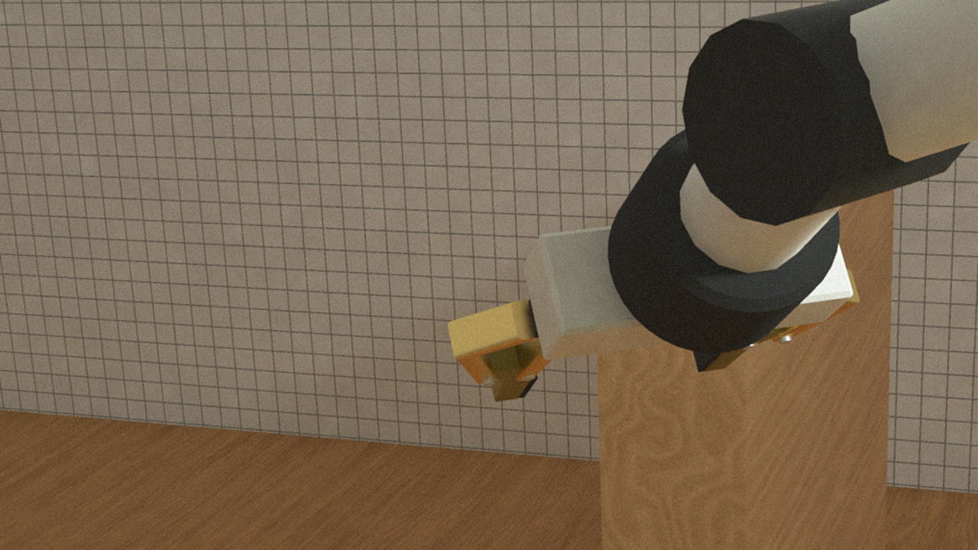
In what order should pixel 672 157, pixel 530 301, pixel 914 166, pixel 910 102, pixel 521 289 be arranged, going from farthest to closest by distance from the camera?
pixel 521 289
pixel 530 301
pixel 672 157
pixel 914 166
pixel 910 102

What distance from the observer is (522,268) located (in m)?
2.579

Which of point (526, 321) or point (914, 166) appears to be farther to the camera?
point (526, 321)

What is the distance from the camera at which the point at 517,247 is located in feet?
8.435

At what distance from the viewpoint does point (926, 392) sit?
7.995 feet

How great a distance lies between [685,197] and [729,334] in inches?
1.90

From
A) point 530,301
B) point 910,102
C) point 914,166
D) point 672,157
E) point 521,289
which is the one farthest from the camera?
point 521,289

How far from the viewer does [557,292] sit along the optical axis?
0.534 m

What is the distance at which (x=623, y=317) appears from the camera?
21.06 inches

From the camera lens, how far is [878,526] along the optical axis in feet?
6.480

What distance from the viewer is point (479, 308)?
2.622 meters

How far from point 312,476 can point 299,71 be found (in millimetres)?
636

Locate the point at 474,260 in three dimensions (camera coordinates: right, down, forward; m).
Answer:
(-0.022, -0.023, 2.599)

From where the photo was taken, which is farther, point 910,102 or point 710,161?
point 710,161

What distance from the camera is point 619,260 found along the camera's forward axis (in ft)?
1.727

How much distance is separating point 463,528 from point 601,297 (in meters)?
1.921

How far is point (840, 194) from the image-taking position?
1.380ft

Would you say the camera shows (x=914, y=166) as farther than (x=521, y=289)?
No

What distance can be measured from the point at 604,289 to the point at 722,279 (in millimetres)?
52

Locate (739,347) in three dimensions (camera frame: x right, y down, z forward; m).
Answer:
(0.080, 0.023, 0.533)

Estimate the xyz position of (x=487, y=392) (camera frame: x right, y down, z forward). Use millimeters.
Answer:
(-3, 187, 2660)

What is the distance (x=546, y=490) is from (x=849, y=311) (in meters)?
0.933
